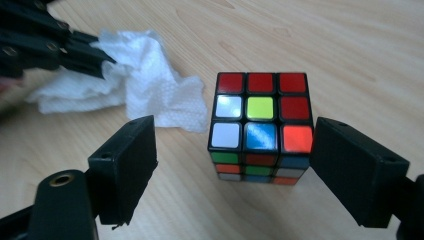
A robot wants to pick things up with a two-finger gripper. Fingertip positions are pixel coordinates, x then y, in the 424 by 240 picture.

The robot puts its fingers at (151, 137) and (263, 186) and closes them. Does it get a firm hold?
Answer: No

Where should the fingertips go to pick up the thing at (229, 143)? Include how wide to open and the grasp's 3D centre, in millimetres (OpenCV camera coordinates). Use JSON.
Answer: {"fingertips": [[201, 130], [318, 136]], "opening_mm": 79, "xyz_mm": [32, 9, 149]}

